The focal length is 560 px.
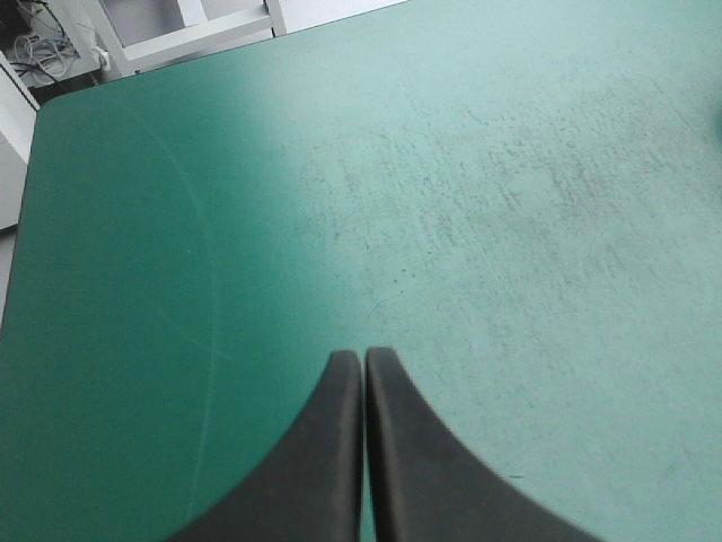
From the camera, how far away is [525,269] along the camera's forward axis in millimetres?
480

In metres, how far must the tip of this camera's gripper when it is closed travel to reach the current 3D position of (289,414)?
0.331

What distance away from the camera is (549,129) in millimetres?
578

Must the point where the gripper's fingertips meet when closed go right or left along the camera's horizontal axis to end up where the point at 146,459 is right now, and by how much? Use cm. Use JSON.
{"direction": "left", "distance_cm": 16.1}

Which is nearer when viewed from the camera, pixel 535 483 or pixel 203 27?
pixel 535 483

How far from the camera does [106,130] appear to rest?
2.247ft

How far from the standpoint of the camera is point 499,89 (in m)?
0.626

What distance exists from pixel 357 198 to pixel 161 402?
257 millimetres

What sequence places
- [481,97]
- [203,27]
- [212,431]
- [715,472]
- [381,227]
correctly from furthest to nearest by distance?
1. [203,27]
2. [481,97]
3. [381,227]
4. [212,431]
5. [715,472]

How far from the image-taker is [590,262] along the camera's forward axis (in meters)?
0.475

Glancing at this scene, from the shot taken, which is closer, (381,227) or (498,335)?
(498,335)

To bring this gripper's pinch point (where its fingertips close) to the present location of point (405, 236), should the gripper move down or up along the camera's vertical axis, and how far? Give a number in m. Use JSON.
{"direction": "up", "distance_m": 0.038}

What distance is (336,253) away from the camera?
52.0 cm

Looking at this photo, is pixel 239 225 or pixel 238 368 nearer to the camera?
pixel 238 368

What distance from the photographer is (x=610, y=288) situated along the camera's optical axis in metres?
0.458

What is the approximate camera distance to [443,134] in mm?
596

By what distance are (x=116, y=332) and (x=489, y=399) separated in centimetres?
32.6

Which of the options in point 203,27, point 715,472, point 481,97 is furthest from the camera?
point 203,27

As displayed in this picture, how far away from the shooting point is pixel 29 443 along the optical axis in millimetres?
448

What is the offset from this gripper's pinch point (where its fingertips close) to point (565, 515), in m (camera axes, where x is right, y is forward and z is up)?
(0.133, 0.243, -0.144)

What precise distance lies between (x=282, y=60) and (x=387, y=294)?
0.388 metres

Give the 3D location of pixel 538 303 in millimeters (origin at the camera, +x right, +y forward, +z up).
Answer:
(149, 458, -49)

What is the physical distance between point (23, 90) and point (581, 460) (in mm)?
1884

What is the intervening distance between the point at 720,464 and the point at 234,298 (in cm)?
38.6

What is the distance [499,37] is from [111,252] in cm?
50.8

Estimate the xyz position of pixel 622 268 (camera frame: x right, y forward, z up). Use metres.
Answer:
(0.220, 0.467, -0.021)

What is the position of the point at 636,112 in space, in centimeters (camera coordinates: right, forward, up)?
(28.5, 57.4, 13.3)
